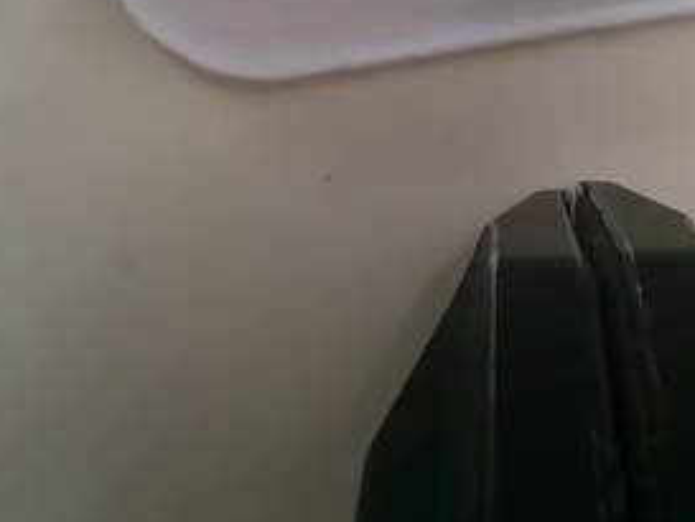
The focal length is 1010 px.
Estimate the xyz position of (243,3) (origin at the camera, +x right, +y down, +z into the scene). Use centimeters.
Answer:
(-1.0, -2.4, 9.4)

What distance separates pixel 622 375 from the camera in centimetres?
6.3

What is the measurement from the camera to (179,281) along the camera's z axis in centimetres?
10.3

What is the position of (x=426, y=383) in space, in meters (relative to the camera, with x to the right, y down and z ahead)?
(0.005, 0.008, 0.068)

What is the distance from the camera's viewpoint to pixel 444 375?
0.067m

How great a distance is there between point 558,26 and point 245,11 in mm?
34

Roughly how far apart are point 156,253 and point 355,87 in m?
0.027

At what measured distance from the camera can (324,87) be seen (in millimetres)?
108

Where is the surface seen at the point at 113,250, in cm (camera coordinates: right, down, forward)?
(-2.3, -0.1, 10.5)

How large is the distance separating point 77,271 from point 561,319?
0.180 ft

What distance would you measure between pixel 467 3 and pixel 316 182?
0.079 feet

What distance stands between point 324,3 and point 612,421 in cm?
5.2

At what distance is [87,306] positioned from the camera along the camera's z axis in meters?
0.103

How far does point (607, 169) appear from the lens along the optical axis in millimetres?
103

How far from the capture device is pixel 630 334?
0.065 m

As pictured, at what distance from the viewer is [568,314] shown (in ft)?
0.223

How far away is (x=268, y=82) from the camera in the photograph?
0.109 m
